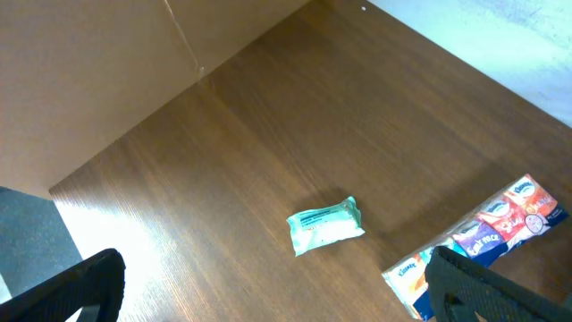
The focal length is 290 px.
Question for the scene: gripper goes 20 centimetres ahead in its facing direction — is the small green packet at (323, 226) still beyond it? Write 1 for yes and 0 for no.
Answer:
1
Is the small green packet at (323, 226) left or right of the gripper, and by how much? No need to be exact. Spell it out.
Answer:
six centimetres to the right
